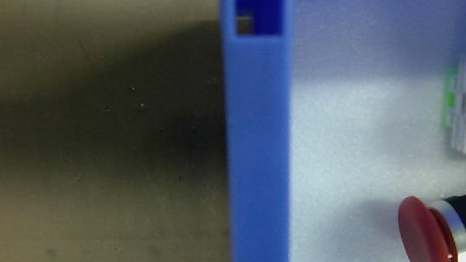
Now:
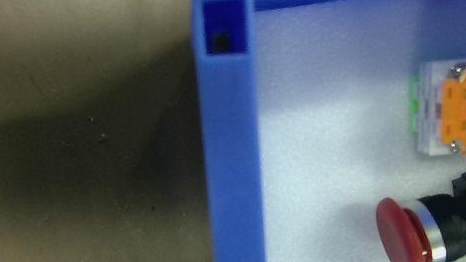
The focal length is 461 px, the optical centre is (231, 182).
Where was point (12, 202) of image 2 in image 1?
[48, 159]
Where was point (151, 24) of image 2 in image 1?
[200, 5]
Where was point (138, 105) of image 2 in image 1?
[178, 80]
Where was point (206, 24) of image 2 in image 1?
moved
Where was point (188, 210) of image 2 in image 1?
[213, 184]
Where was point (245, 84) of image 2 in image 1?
moved
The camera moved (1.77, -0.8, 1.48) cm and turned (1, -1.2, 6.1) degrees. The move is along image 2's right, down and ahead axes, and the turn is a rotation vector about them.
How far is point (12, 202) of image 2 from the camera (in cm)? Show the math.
Match in image 1: (48, 159)
Lens distortion: small
With the camera's turn undone = (48, 159) rotated by (-1, 1.2, -6.1) degrees = (58, 186)
Disparity in x = 58 - 12 = 46 px
Pixels from centre = 58 - 231 = -173 px
Depth = (focal length * move right - pixels from centre * move ahead) / disparity = (461 * 1.77 - (-173) * 1.48) / 46 = (815.97 - (-256.04)) / 46 = 1072.01 / 46 = 23.3 cm
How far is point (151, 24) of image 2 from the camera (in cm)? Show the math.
Match in image 1: (200, 5)
Lens distortion: small
With the camera's turn undone = (200, 5) rotated by (-1, 1.2, -6.1) degrees = (192, 18)
Disparity in x = 192 - 151 = 41 px
Pixels from centre = 192 - 231 = -39 px
Depth = (focal length * move right - pixels from centre * move ahead) / disparity = (461 * 1.77 - (-39) * 1.48) / 41 = (815.97 - (-57.72)) / 41 = 873.69 / 41 = 21.3 cm
